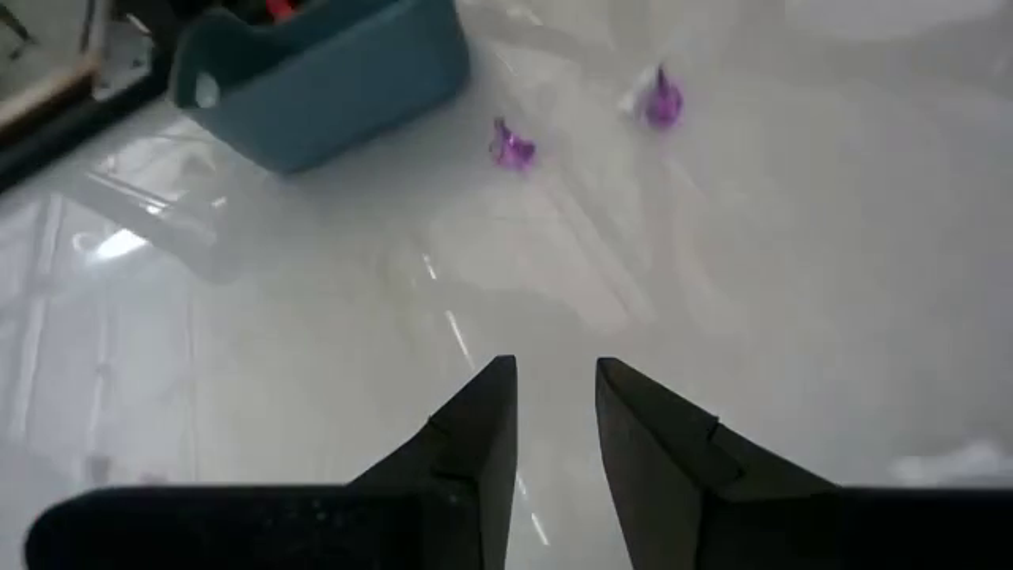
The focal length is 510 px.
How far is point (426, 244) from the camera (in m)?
0.24
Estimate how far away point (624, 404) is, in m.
0.09
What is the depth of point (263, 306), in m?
0.25
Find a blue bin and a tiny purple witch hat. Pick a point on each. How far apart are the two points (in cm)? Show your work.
Blue bin: at (322, 78), depth ≈ 24.4 cm
Tiny purple witch hat: at (512, 151), depth ≈ 24.7 cm
Difference across the image ≈ 9.7 cm
Depth difference = 24.7 - 24.4 = 0.3 cm
Straight-line distance = √(difference across the image² + depth difference²) = √(9.7² + 0.3²) = 9.7 cm
